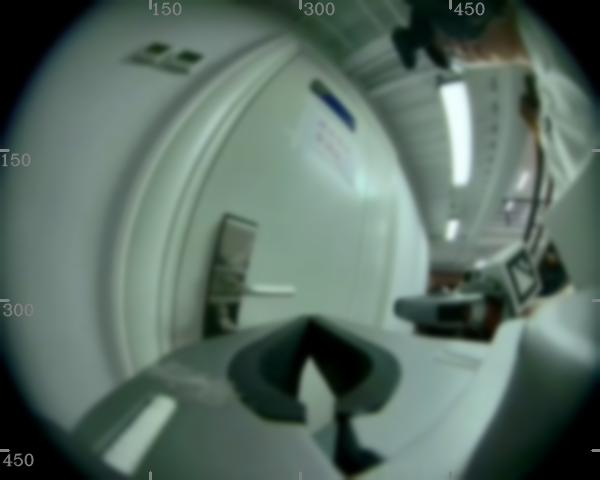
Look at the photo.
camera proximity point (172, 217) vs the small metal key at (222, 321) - Point (172, 217)
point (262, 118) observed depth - 11 inches
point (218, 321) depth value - 9 inches
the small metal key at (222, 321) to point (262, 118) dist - 19 inches
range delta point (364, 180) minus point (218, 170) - 15 inches
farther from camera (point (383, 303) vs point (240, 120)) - Point (383, 303)
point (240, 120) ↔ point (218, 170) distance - 6 inches
